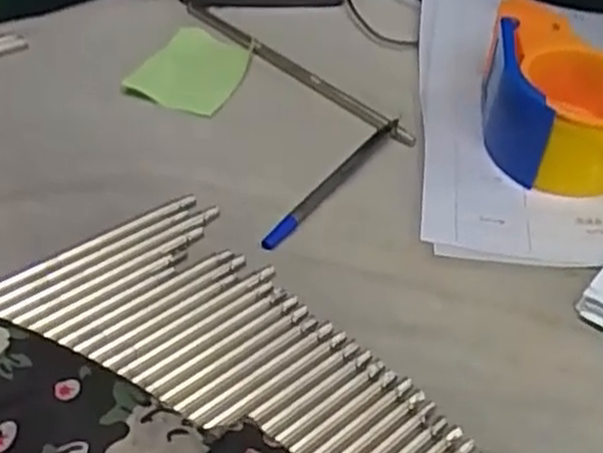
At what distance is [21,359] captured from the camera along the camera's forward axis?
23.3cm

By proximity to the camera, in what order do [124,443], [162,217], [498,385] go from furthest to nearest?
[162,217] > [498,385] > [124,443]

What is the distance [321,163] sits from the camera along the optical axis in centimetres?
47.9

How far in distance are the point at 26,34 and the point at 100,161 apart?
0.168 metres

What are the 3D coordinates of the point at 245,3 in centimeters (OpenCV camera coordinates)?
(-4.6, -18.3, 66.3)

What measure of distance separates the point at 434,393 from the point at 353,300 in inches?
2.66

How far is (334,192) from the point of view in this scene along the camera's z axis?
0.469m

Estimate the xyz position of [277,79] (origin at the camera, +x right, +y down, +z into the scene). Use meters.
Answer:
(-0.017, -0.106, 0.579)

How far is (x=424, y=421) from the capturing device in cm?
33.6

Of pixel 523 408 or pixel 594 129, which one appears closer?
pixel 523 408

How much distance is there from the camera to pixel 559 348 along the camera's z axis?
1.240 ft

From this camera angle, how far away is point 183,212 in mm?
433

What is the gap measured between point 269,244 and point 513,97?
0.607 ft

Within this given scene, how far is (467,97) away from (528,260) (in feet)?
0.522

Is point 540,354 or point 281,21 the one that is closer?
point 540,354

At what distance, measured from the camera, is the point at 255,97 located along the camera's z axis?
0.560 m

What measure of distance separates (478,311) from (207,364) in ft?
0.470

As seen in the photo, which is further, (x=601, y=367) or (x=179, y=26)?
(x=179, y=26)

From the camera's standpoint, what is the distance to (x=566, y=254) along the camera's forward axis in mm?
432

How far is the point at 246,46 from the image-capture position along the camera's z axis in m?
0.603

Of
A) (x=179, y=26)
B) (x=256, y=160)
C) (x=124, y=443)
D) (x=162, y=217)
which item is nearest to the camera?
(x=124, y=443)

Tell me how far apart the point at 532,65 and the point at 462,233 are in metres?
0.139

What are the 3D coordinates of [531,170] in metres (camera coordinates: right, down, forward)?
(0.140, -0.034, 0.475)
